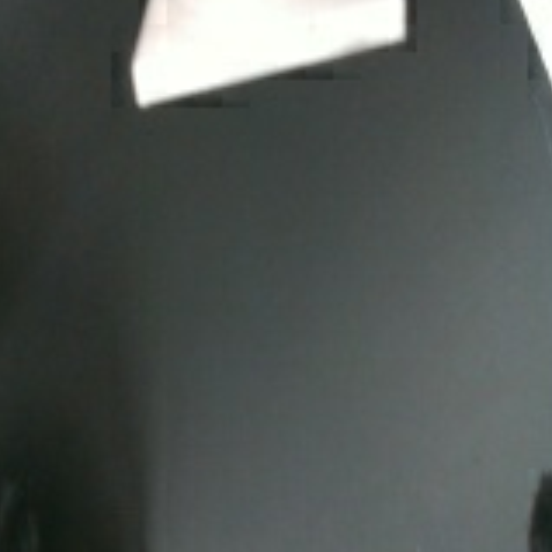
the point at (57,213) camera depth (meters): 0.17
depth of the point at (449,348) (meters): 0.19
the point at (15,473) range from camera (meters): 0.19
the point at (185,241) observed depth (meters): 0.18
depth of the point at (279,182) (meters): 0.17
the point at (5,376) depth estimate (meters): 0.18
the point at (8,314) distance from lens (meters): 0.18
